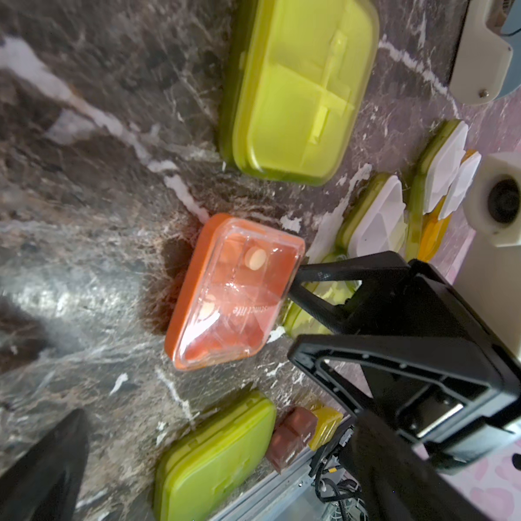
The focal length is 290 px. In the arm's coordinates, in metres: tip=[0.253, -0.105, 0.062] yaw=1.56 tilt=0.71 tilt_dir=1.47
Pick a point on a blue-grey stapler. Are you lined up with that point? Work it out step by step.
Blue-grey stapler: pixel (512, 29)
Going straight down, the gripper lands at: (142, 331)
Gap right in the image ≈ 0.287 m
Gap up in the image ≈ 0.120 m
Image right, in the arm's axes = (cos(yaw), sin(yaw)) = (cos(1.56), sin(1.56)) = (0.011, 1.000)
Image up, in the arm's axes = (-sin(yaw), cos(yaw)) = (-1.000, 0.011)
Move = gap right * image right + gap up * image up = 0.287 * (0.011, 1.000) + 0.120 * (-1.000, 0.011) = (-0.117, 0.288) m
Target = tip + move = (0.253, -0.105) + (-0.117, 0.288) = (0.136, 0.183) m
Distance to move = sqrt((-0.117)^2 + 0.288^2) = 0.311 m
Lined up (within 0.02 m)? 0.311 >= 0.02, so no
